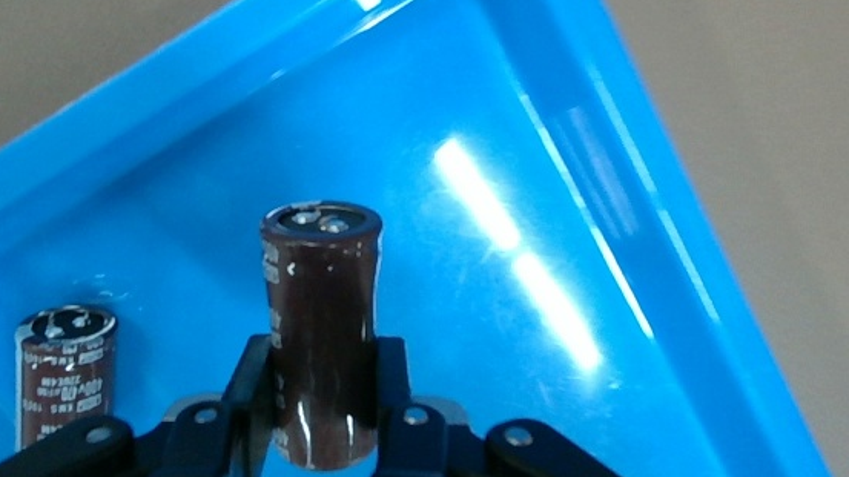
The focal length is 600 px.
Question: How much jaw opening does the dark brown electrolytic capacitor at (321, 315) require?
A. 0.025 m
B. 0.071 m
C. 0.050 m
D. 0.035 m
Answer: A.

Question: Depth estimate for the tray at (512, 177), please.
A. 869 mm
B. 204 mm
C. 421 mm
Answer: B.

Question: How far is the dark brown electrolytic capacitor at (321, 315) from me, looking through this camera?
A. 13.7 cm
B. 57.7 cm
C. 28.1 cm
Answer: A.

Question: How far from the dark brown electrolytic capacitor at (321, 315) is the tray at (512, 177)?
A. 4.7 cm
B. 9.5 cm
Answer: B.

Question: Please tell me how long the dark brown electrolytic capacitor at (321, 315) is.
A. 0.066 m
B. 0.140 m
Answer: A.

